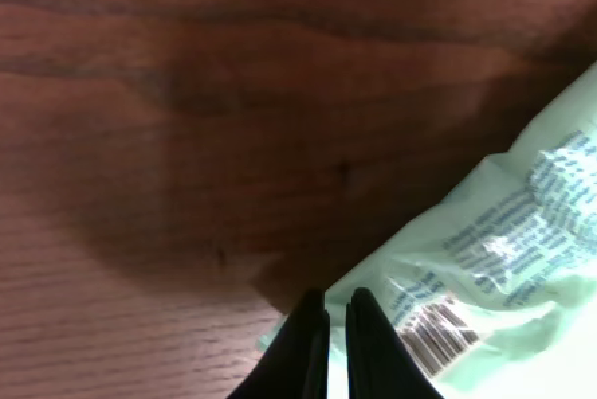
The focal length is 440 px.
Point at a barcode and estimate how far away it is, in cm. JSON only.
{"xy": [439, 336], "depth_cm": 9.6}
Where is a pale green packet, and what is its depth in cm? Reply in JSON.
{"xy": [507, 278], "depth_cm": 9.3}
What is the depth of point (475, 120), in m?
0.109
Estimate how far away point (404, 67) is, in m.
0.106
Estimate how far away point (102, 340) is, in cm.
11.1
